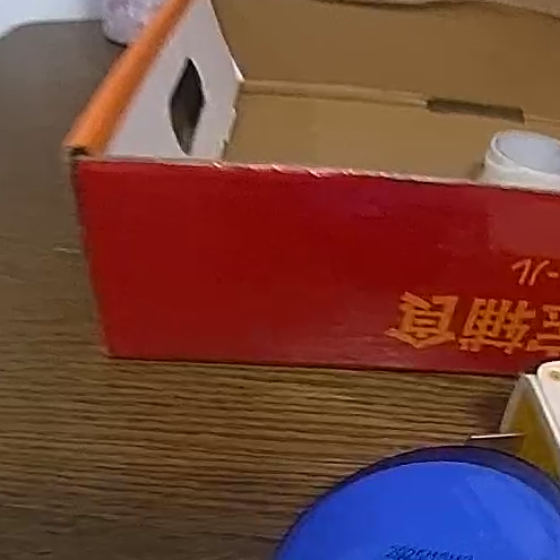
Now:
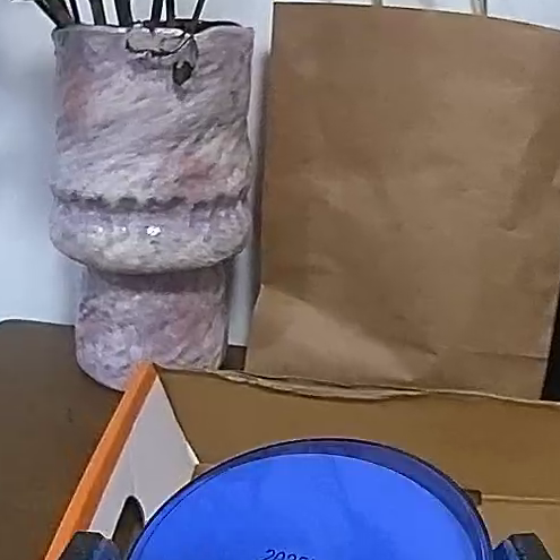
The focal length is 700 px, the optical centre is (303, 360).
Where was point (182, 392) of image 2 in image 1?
[227, 1]
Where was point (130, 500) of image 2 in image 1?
[187, 70]
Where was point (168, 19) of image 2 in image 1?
out of view
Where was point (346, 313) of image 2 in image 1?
out of view
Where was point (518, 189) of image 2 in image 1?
out of view
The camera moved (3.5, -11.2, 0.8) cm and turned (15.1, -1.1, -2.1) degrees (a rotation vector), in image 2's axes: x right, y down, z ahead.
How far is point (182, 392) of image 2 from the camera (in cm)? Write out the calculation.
In image 1: (227, 1)
Lens distortion: too large to triangulate
Estimated depth ≈ 36.0 cm
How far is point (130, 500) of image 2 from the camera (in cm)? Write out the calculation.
In image 1: (187, 70)
Lens distortion: too large to triangulate
Estimated depth ≈ 29.1 cm
